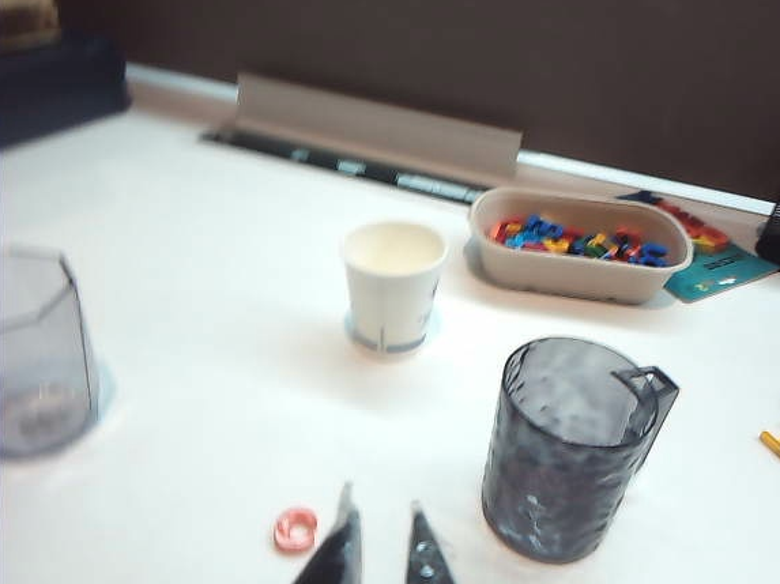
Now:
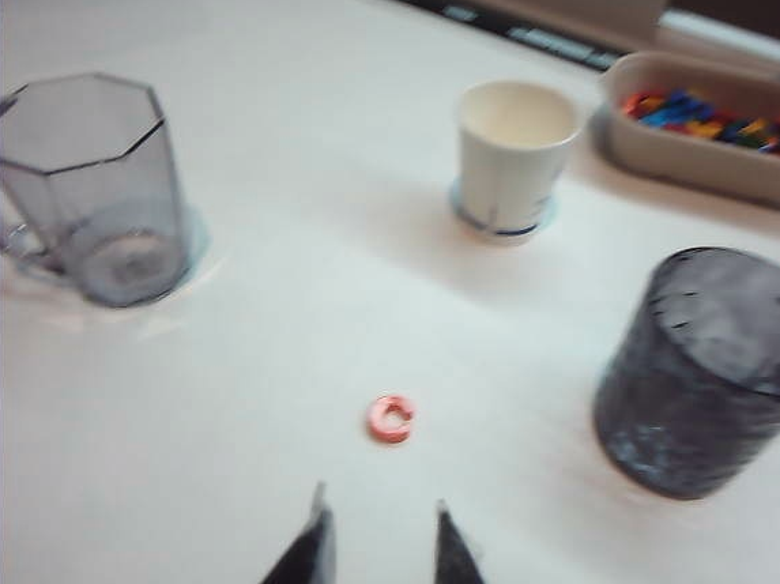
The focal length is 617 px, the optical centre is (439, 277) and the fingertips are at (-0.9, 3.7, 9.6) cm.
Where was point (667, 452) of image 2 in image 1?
[540, 519]
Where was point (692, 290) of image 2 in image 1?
[545, 375]
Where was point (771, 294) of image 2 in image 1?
[606, 371]
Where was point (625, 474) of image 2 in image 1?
[513, 549]
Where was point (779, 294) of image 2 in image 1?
[611, 370]
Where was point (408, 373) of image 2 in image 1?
[310, 486]
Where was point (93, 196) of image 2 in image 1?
[7, 360]
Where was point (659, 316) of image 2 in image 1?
[523, 401]
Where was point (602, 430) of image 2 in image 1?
[489, 512]
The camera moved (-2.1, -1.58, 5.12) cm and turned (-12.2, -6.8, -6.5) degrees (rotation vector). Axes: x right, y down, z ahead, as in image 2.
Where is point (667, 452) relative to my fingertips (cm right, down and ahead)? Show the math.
In image 1: (540, 519)
Lens distortion: small
Corrected for the turn = (540, 519) rotated by (12.2, 6.8, 6.5) degrees = (589, 394)
Shift in x = 589 - 667 = -78 px
Pixels from centre = 589 - 439 = 150 px
Depth = (focal length · move right - pixels from centre · move ahead) / shift = (617 · (-2.1) - 150 · 5.12) / (-78) = (-1295.7 - 768) / (-78) = -2063.7 / (-78) = 26.5 cm
Right of the camera = (x - centre x) · depth / focal length = (667 - 439) · 26.5 / 617 = 9.8 cm
Down from the camera = (y - centre y) · depth / focal length = (452 - 277) · 26.5 / 617 = 7.5 cm
Offset = (right, down, depth) - fingertips = (9.8, 7.5, 26.5) - (-0.9, 3.7, 9.6) = (10.7, 3.8, 16.9) cm
Between the fingers? no
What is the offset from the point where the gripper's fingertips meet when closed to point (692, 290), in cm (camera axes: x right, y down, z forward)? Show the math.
In image 1: (545, 375)
Lens distortion: small
Corrected for the turn = (545, 375) rotated by (12.2, 6.8, 6.5) degrees = (616, 259)
Shift in x = 616 - 692 = -76 px
Pixels from centre = 616 - 439 = 177 px
Depth = (focal length · move right - pixels from centre · move ahead) / shift = (617 · (-2.1) - 177 · 5.12) / (-76) = (-1295.7 - 906.24) / (-76) = -2201.94 / (-76) = 29.0 cm
Right of the camera = (x - centre x) · depth / focal length = (692 - 439) · 29.0 / 617 = 11.9 cm
Down from the camera = (y - centre y) · depth / focal length = (290 - 277) · 29.0 / 617 = 0.6 cm
Offset = (right, down, depth) - fingertips = (11.9, 0.6, 29.0) - (-0.9, 3.7, 9.6) = (12.8, -3.1, 19.4) cm
Between the fingers? no
